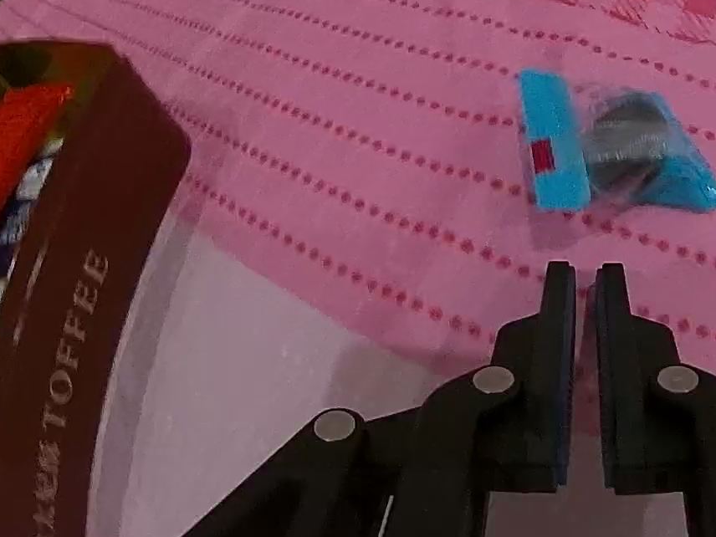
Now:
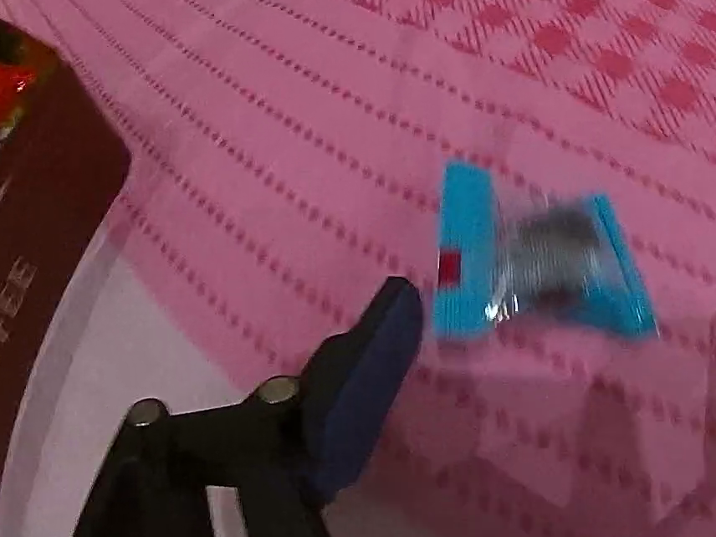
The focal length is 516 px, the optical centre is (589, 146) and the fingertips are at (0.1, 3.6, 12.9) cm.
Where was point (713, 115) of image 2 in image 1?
out of view
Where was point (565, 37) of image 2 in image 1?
out of view
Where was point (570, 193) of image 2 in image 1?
[628, 92]
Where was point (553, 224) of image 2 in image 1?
[625, 111]
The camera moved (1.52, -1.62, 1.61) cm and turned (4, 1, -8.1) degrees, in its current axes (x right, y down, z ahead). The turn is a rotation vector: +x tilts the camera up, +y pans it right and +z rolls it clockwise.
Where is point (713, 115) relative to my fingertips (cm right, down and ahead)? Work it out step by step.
Match in image 1: out of view, so can't triangulate
Depth ≈ 17.2 cm
Right of the camera ≈ 4.3 cm
Down from the camera ≈ -1.1 cm
Offset = (right, down, depth) - fingertips = (4.3, -1.1, 17.2) - (0.1, 3.6, 12.9) = (4.2, -4.7, 4.3) cm
Would the fingertips close on that exact spot? no
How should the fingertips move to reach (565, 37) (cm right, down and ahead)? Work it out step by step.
Match in image 1: out of view, so can't triangulate
Depth ≈ 18.6 cm
Right of the camera = (x - centre x) · depth / focal length = (565 - 589) · 18.6 / 516 = -0.9 cm
Down from the camera = (y - centre y) · depth / focal length = (37 - 146) · 18.6 / 516 = -3.9 cm
Offset = (right, down, depth) - fingertips = (-0.9, -3.9, 18.6) - (0.1, 3.6, 12.9) = (-1.0, -7.5, 5.7) cm
Would the fingertips close on that exact spot? no
